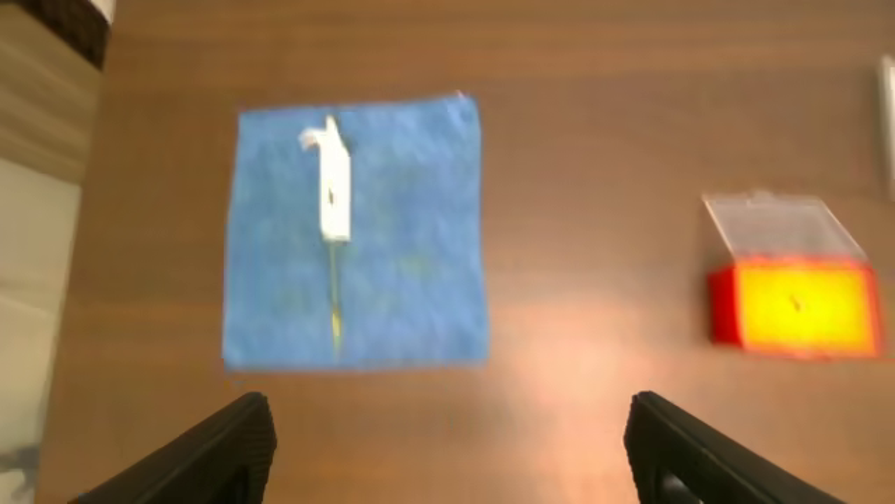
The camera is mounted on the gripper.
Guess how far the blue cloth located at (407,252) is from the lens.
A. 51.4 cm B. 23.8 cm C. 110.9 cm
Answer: A
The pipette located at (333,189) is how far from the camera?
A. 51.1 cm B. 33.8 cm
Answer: A
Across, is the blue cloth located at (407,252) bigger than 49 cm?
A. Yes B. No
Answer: B
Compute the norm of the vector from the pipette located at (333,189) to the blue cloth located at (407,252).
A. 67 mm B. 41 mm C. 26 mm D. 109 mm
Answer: D
